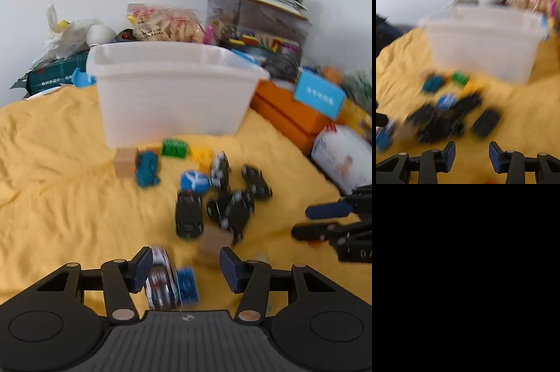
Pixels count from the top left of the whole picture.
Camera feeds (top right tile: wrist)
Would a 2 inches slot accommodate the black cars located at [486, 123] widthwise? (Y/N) Y.
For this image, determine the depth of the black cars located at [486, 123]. Approx. 9.0 inches.
